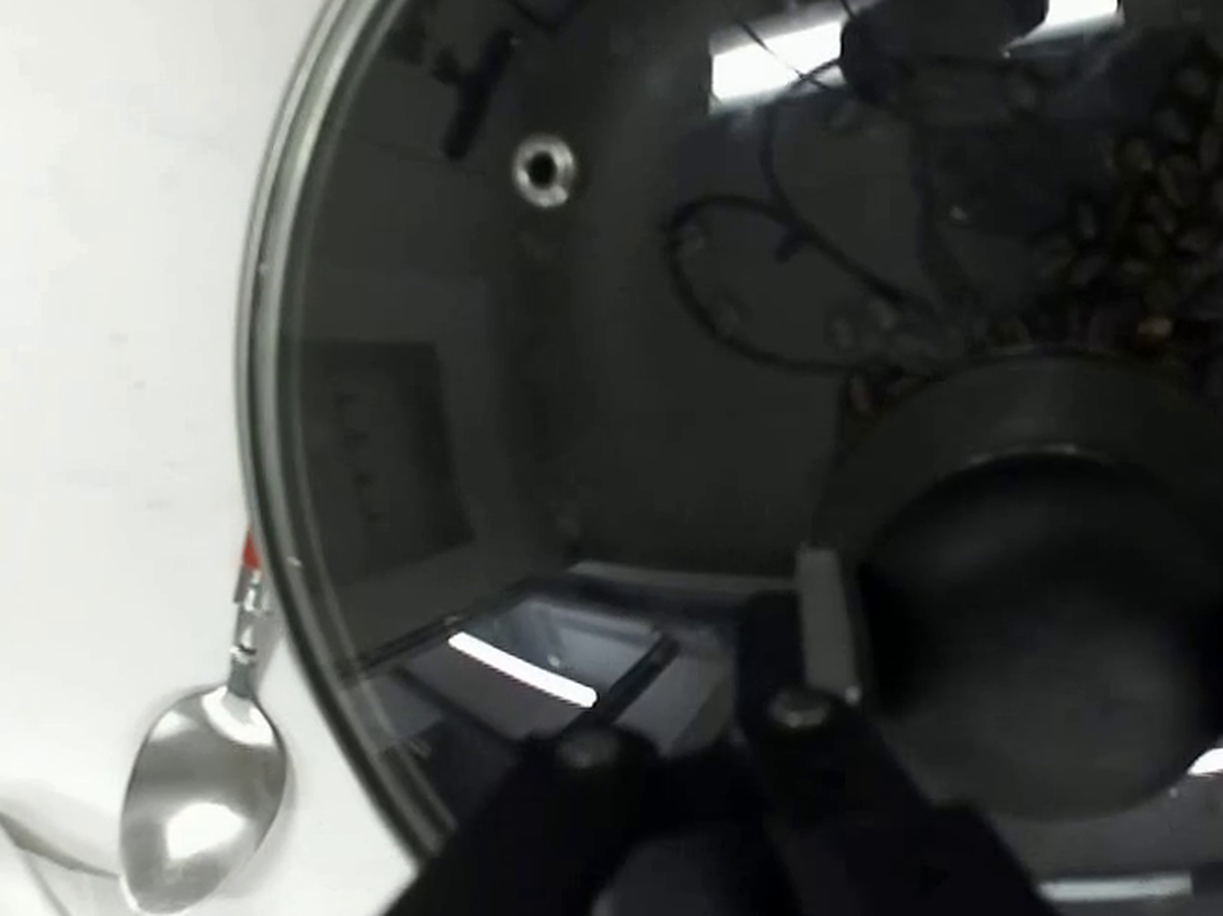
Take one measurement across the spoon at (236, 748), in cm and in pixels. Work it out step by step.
Actual span ≈ 3.7 cm
Edge pixels: (164, 712), (287, 773)
Span in pixels = √((287 − 164)² + (773 − 712)²) = 137 px
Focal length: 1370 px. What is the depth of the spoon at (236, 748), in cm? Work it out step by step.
Distance from the camera = focal length × actual span / span in pixels = 1370 × 3.7 / 137 = 37.0 cm
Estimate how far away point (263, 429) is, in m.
0.222
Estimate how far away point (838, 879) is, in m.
0.099
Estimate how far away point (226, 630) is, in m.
0.360
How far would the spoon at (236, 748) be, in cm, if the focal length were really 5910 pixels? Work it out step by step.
Distance from the camera = focal length × actual span / span in pixels = 5910 × 3.7 / 137 = 159.6 cm
